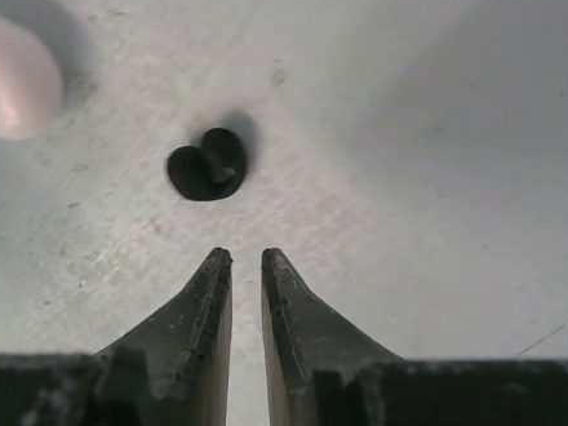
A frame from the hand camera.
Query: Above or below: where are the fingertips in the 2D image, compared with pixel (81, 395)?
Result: Above.
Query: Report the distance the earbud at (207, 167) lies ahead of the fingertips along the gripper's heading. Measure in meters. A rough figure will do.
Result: Around 0.04 m.
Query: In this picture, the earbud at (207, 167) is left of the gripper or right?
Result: Left.
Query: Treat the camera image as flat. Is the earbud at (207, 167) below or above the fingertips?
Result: Above.
